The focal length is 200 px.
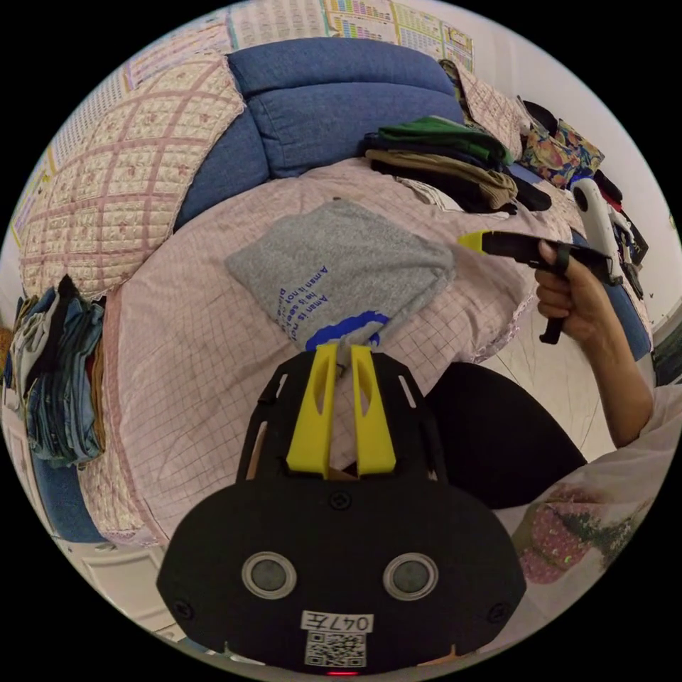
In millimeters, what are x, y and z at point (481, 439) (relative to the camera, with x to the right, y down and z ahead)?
(251, 167, 295)

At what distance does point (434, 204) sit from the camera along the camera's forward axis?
60.7 centimetres

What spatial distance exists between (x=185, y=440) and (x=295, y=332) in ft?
1.23

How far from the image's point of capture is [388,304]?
441mm

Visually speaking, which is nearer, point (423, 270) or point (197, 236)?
point (423, 270)

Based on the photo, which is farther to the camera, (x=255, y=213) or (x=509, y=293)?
(x=255, y=213)

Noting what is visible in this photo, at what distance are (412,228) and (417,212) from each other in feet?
0.40

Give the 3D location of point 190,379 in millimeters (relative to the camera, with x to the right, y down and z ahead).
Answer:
(-383, 77, 402)

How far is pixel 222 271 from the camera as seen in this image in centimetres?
54.0

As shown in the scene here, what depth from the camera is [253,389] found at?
38.2 centimetres

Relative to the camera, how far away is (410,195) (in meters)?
0.66

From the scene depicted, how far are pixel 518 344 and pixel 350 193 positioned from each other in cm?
151.8

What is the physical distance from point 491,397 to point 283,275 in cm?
57.0

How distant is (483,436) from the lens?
295 millimetres

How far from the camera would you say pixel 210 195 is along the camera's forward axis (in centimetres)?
64.4

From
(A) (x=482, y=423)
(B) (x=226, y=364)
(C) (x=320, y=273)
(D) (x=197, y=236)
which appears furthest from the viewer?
(D) (x=197, y=236)

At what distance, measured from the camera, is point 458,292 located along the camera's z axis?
453 millimetres

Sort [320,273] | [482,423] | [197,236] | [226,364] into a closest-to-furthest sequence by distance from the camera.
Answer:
[482,423], [226,364], [320,273], [197,236]

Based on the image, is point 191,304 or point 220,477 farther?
point 191,304

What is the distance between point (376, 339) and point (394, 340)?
0.04 meters

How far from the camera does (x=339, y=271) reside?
1.624 ft

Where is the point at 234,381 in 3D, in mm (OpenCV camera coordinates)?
(-237, 71, 387)

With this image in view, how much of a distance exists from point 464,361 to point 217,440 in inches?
22.66
